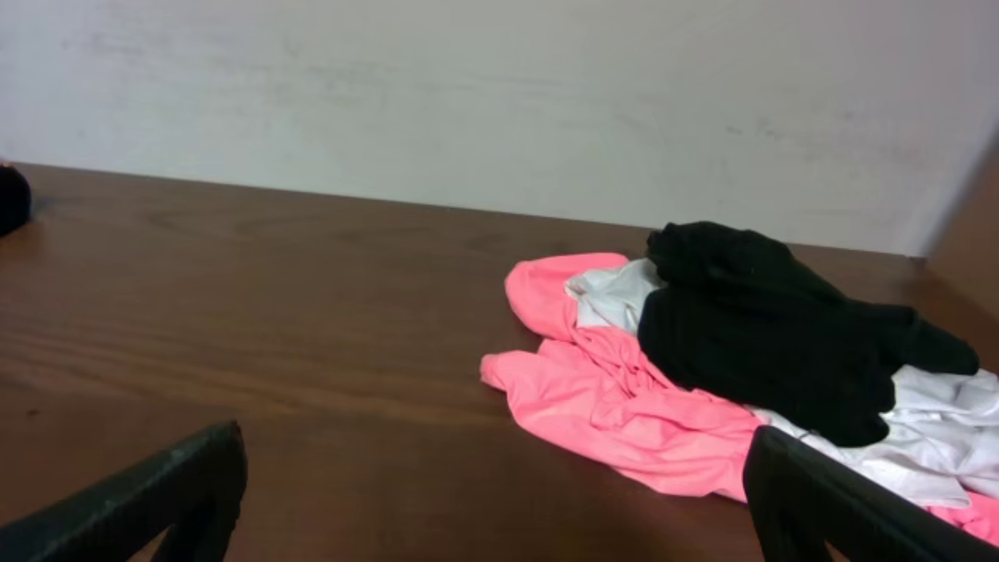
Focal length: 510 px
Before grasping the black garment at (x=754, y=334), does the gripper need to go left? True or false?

False.

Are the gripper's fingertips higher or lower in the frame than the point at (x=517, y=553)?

Higher.

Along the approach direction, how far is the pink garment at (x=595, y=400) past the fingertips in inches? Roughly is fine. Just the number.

8

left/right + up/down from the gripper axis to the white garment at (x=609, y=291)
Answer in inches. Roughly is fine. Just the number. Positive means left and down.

-4, 4

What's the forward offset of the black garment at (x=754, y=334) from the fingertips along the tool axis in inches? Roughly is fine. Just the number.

8

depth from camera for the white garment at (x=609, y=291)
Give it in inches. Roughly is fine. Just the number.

16

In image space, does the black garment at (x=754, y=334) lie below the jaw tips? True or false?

False.

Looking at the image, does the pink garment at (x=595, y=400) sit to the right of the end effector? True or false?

True.

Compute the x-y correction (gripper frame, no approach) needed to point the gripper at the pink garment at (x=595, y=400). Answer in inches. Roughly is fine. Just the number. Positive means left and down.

-2, 5

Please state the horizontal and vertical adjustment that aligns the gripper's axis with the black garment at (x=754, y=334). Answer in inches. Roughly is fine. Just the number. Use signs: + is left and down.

-6, 4

